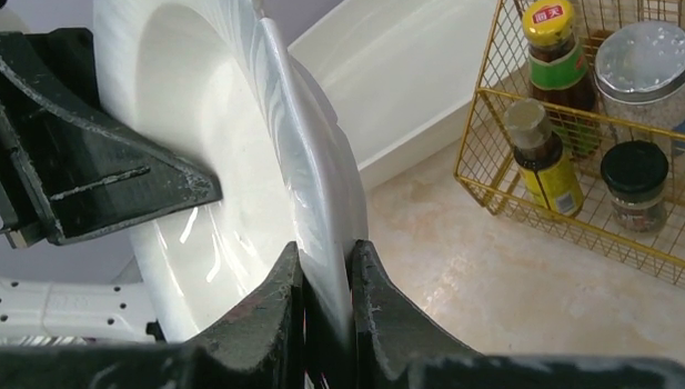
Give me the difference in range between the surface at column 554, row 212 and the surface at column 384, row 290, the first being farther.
around 308 mm

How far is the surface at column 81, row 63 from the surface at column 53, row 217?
around 78 mm

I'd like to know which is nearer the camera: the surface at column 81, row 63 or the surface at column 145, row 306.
the surface at column 81, row 63

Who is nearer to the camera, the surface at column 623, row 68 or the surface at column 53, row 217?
the surface at column 53, row 217

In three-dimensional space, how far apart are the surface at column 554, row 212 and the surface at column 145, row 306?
around 427 mm

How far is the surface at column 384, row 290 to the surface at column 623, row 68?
around 298 mm

